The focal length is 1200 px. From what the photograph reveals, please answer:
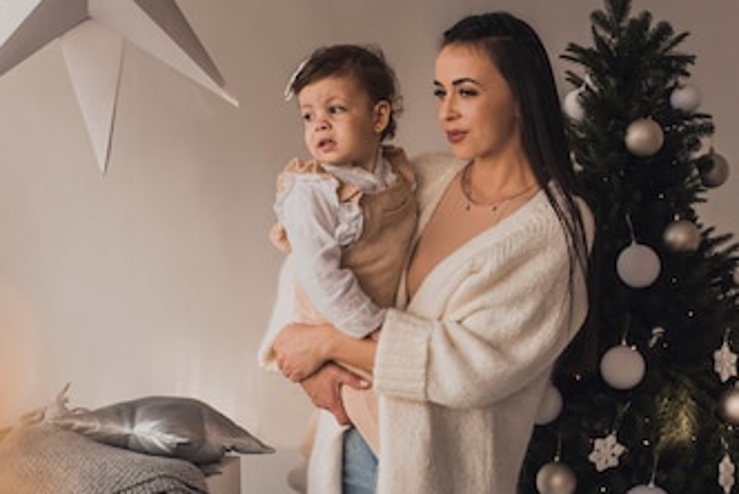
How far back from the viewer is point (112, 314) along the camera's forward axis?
312 cm

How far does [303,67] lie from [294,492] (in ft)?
5.61

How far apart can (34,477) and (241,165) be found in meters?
1.14

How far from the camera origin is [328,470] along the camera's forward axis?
196 cm

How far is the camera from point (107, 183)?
3074 mm

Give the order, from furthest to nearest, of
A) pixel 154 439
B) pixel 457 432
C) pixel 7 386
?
pixel 7 386 > pixel 154 439 > pixel 457 432

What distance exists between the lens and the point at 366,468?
193cm

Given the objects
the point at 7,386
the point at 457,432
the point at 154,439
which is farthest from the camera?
the point at 7,386

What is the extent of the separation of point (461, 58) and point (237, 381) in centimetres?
161

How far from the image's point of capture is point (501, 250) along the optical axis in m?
1.78

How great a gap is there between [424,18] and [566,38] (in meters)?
0.41

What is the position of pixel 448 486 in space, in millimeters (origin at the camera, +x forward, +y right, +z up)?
(1836, 121, -367)

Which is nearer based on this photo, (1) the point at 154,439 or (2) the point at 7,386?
(1) the point at 154,439

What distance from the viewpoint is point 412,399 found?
5.87 ft

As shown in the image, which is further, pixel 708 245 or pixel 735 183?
pixel 735 183

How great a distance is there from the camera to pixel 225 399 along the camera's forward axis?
321 cm

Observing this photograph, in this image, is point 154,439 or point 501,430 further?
point 154,439

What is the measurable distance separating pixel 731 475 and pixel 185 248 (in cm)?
157

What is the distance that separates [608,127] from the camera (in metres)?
2.12

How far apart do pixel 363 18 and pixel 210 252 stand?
2.37 feet

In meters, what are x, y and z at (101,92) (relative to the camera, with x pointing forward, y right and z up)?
(1.86, -0.41, 0.24)

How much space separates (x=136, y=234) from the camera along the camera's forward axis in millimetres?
3099

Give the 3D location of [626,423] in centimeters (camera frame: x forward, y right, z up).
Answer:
(213, 46, -32)
